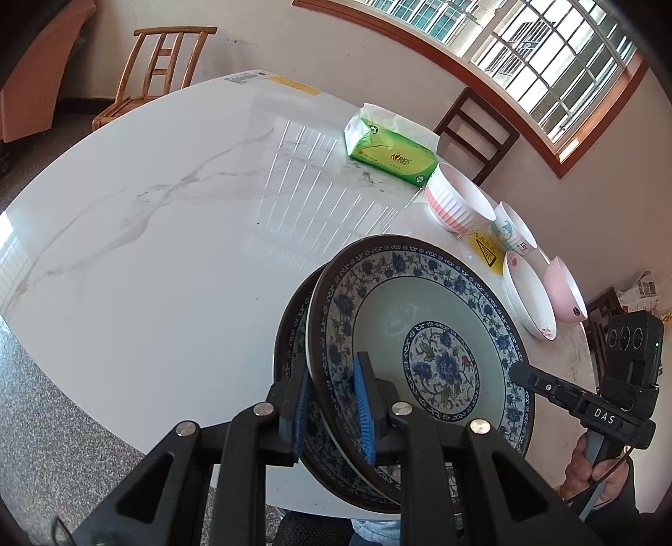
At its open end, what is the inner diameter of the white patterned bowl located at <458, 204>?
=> 0.107 metres
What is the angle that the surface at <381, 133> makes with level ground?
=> 36 deg
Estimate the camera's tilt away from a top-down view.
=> 42 deg
